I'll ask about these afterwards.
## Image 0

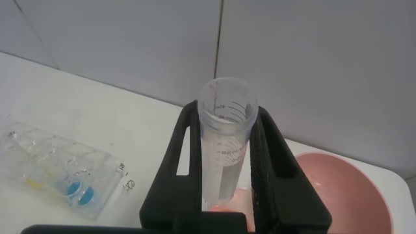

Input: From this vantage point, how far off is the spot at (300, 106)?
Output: 35.6cm
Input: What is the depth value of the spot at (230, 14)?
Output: 27.8cm
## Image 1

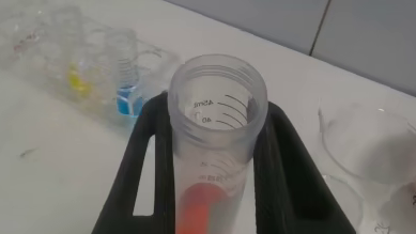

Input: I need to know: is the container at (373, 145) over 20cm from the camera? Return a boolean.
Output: true
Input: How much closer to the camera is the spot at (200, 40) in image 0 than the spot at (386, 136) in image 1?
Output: 9.3cm
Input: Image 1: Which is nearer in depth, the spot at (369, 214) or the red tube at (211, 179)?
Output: the red tube at (211, 179)
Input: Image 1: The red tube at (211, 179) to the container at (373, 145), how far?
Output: 34.6cm
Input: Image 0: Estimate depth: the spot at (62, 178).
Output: 31.3cm
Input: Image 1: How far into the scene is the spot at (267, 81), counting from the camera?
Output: 46.7cm
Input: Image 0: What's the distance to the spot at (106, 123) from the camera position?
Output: 43.5cm
